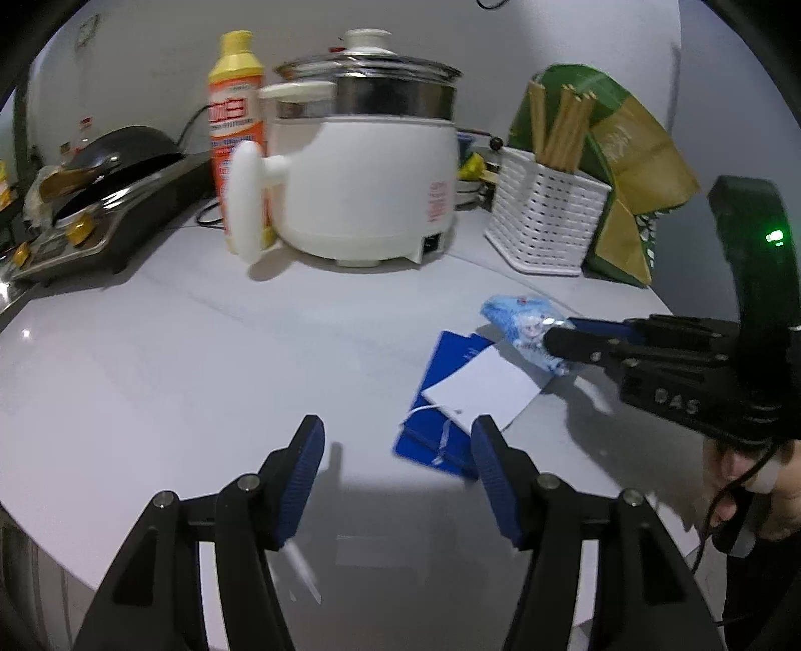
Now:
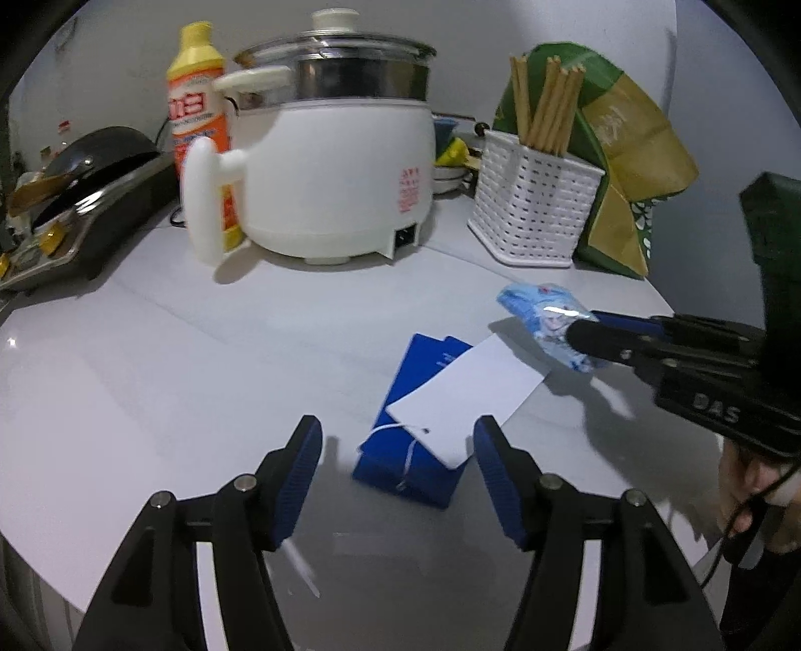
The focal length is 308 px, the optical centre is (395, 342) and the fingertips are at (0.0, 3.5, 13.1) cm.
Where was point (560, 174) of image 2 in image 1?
[571, 189]
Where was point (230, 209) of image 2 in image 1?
[267, 211]
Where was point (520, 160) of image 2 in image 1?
[536, 176]
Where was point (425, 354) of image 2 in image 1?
[453, 348]
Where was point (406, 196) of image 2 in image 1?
[433, 207]
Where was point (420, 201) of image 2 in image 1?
[446, 212]
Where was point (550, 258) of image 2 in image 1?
[561, 267]
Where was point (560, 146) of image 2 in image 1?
[572, 165]
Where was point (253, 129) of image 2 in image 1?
[294, 138]
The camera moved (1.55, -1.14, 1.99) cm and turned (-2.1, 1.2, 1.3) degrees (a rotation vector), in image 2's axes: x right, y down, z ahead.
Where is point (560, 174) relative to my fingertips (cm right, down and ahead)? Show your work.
Same point in image 1: (571, 189)
Lens distortion: too large to triangulate
Estimated depth ≈ 20.4 cm
Right of the camera ≈ 13.9 cm
Down from the camera ≈ -14.2 cm
Offset = (right, down, depth) - fingertips = (13.9, -14.2, 20.4) - (0.0, 3.5, 13.1) = (13.9, -17.7, 7.3) cm
Between the fingers? no
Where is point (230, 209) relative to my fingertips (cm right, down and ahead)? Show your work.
Same point in image 1: (267, 211)
Lens distortion: too large to triangulate
Estimated depth ≈ 23.5 cm
Right of the camera ≈ -15.2 cm
Down from the camera ≈ -12.2 cm
Offset = (right, down, depth) - fingertips = (-15.2, -12.2, 23.5) - (0.0, 3.5, 13.1) = (-15.2, -15.7, 10.4) cm
Between the fingers? no
